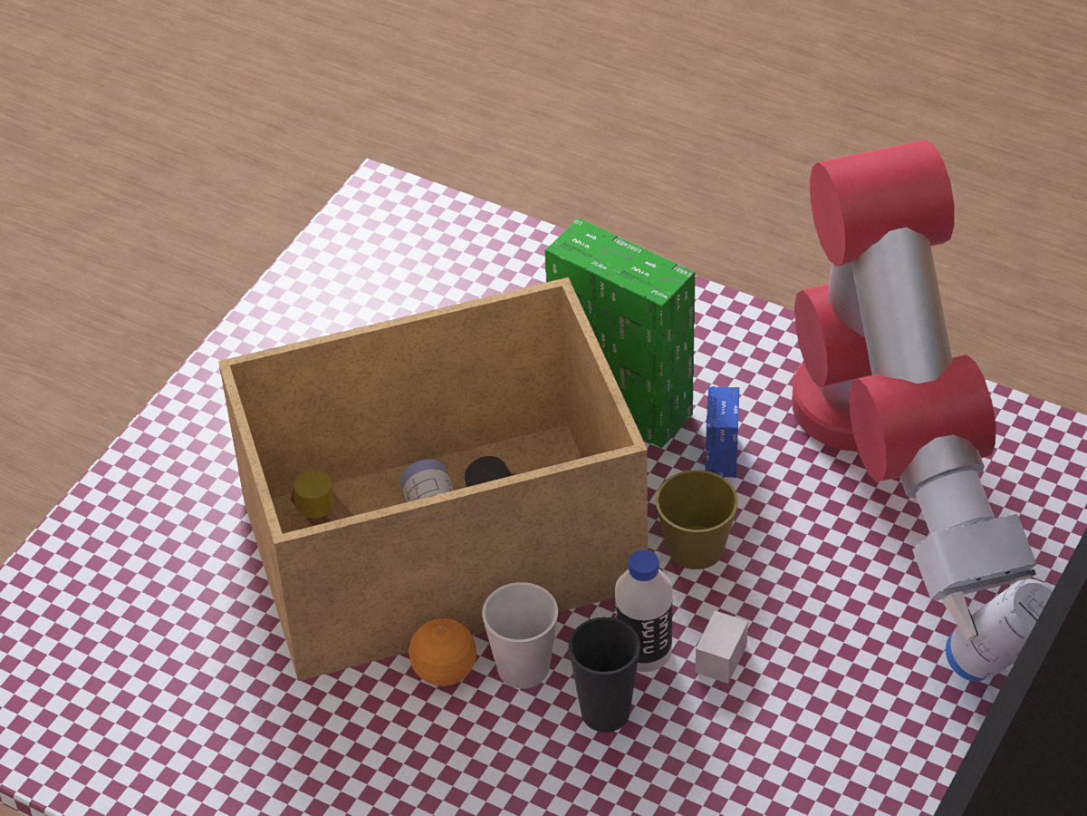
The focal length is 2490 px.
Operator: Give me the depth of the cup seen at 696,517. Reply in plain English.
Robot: Somewhere near 2.68 m.
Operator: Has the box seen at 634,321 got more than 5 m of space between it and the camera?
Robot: no
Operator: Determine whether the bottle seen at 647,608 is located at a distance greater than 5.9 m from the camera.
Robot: no
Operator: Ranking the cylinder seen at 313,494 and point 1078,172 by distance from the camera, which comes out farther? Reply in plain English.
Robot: That's point 1078,172.
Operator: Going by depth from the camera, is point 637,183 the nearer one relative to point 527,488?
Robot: no
